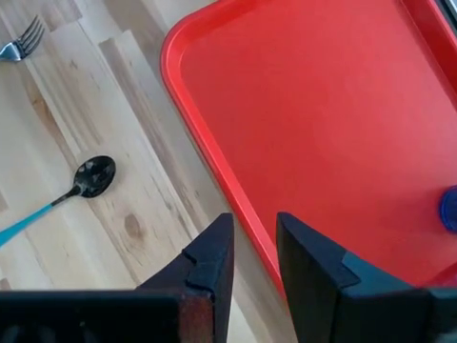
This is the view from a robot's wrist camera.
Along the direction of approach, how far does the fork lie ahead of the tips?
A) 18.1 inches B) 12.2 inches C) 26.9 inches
B)
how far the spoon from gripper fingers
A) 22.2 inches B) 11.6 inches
B)
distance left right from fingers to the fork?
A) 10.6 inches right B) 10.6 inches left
B)
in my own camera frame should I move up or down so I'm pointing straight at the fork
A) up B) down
A)
